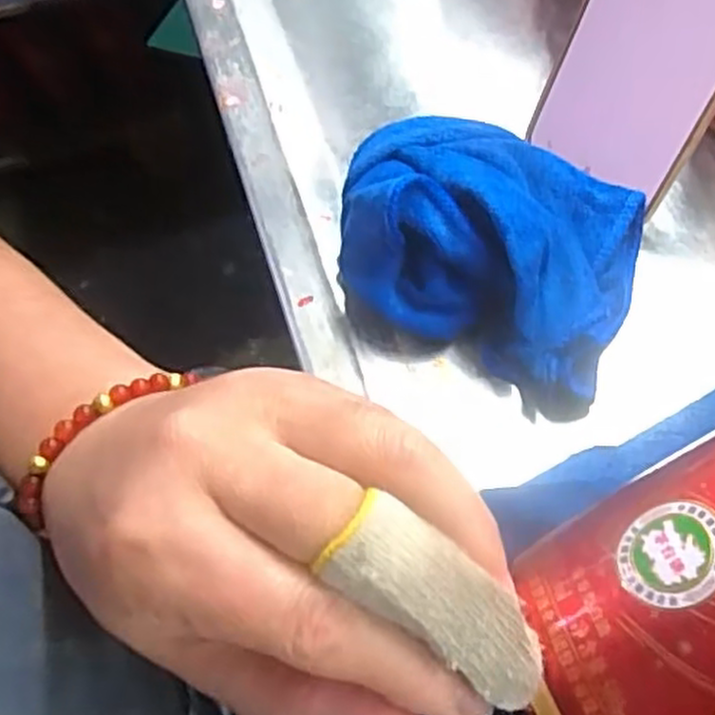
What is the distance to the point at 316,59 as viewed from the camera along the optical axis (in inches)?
16.63

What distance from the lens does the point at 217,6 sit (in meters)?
0.445

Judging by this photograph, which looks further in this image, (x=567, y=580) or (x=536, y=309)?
(x=536, y=309)

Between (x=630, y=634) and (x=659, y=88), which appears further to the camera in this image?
(x=659, y=88)

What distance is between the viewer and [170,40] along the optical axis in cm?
81.7

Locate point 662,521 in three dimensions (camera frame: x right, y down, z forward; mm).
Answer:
(78, 42, 180)

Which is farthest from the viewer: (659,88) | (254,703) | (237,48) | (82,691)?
(237,48)

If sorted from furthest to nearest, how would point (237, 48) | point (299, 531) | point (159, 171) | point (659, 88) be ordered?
point (159, 171) > point (237, 48) > point (659, 88) > point (299, 531)

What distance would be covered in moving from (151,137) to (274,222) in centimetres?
85.3

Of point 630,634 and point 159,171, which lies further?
point 159,171

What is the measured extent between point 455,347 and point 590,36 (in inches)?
6.01

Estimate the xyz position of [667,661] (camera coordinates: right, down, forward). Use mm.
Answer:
(73, 71, 165)

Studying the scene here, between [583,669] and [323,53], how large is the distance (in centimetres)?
35.5

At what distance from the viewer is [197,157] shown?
1158 mm

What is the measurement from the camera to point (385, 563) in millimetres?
163

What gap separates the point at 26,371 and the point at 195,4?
0.897 feet

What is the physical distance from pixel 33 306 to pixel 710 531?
0.233 m

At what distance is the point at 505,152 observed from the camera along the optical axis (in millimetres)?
314

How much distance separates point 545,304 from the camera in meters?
0.296

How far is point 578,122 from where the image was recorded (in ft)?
1.098

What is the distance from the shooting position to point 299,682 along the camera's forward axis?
7.26 inches

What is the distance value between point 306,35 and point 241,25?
0.116ft

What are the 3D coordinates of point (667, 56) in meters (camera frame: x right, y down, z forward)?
(0.132, -0.128, 0.297)
